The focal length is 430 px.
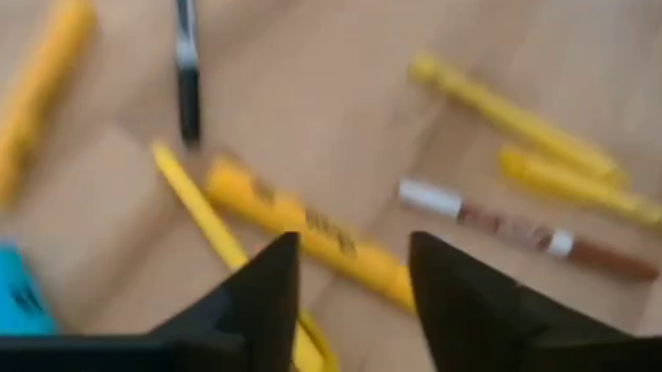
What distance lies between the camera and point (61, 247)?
18.0 cm

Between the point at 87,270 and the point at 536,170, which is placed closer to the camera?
the point at 87,270

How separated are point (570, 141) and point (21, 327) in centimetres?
27.3

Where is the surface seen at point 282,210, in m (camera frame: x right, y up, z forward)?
(-0.022, -0.011, 0.192)

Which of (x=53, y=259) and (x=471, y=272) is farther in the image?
(x=53, y=259)

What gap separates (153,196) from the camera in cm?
19.5

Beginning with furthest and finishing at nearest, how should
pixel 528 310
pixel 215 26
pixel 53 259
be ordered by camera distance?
pixel 215 26, pixel 53 259, pixel 528 310

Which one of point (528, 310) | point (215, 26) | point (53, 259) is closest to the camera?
point (528, 310)

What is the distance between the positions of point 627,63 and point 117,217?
12.29 inches

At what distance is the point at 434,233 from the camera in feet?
0.693

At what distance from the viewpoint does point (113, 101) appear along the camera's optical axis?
20.8cm

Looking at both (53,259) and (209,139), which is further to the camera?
(209,139)

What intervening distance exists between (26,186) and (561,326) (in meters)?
0.212

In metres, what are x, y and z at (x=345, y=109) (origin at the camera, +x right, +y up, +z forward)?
(0.008, 0.041, 0.228)

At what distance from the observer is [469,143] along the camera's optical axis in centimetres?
23.3

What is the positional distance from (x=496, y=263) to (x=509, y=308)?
0.155 m

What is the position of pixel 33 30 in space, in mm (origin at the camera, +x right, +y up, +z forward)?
(-155, 81, 215)

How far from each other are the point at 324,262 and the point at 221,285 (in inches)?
4.86

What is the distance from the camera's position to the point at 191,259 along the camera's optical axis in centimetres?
18.8

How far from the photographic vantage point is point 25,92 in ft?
0.620

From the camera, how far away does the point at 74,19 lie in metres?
0.213

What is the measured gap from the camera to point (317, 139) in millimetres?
219

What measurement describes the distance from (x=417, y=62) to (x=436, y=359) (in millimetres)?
193
